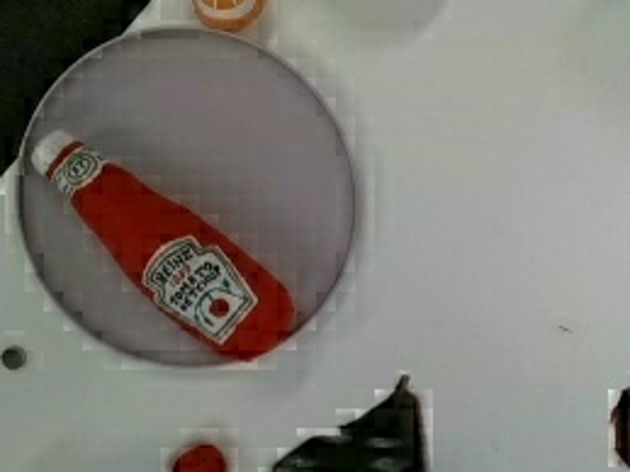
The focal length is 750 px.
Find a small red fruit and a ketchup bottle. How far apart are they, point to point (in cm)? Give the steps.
Small red fruit: at (200, 468), depth ~ 56.6 cm
Ketchup bottle: at (171, 266), depth ~ 50.9 cm
Difference in the image plane ~ 15.0 cm
Depth difference = 56.6 - 50.9 = 5.7 cm
Straight-line distance = sqrt(difference in the image plane**2 + depth difference**2) = sqrt(15.0**2 + 5.7**2) = 16.0 cm
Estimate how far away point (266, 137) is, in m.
0.560
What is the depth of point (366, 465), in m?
0.122
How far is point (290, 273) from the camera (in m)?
0.562
